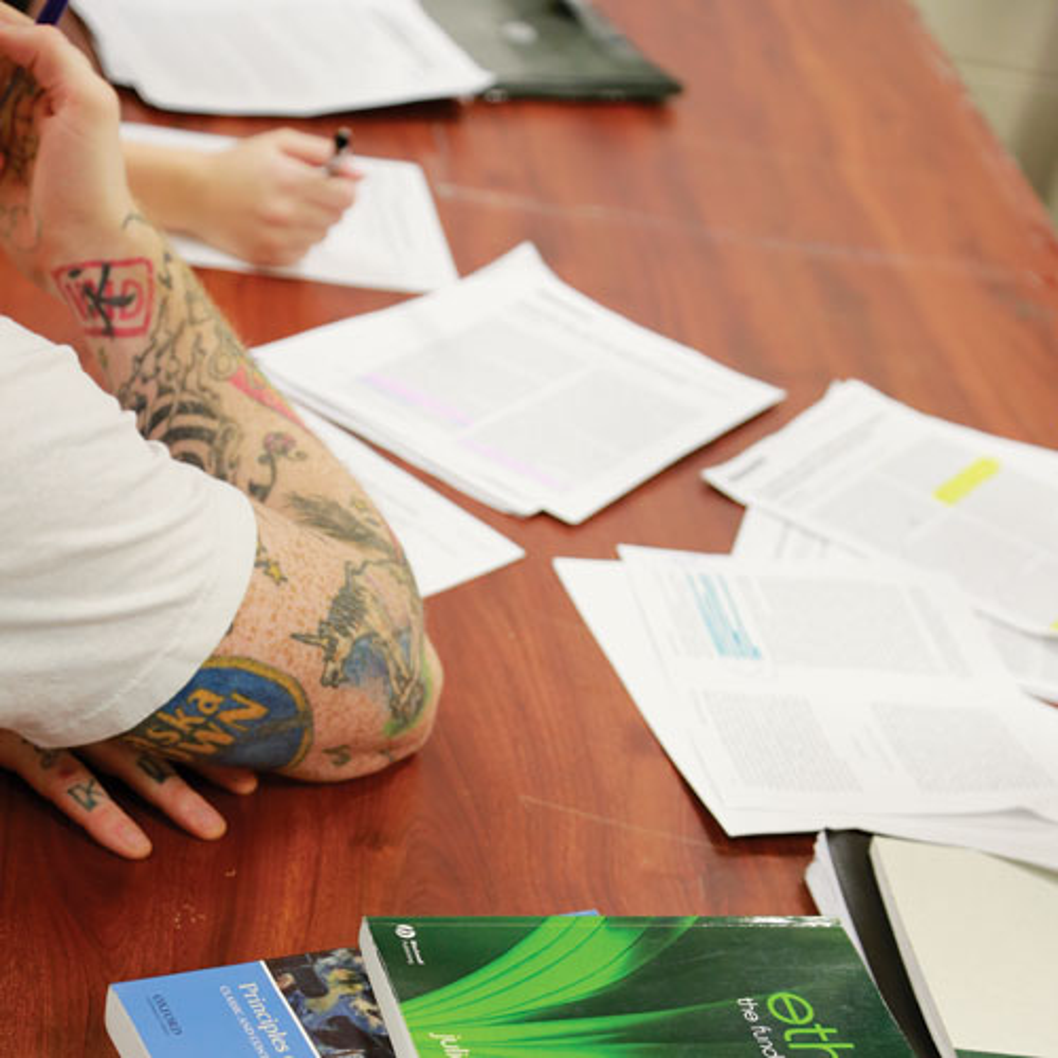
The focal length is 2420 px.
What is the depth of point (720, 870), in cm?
119.1
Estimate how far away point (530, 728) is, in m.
1.250
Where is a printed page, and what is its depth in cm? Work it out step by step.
Position in the image: (521, 390)
Edges: (259, 356), (779, 398)
Apparent span = √((779 - 259)² + (398 - 356)²) = 522 px
True span ≈ 33.0 cm
Depth = focal length · true span / apparent span = 2420 · 33.0 / 522 = 153.0 cm
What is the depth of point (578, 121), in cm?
191.6
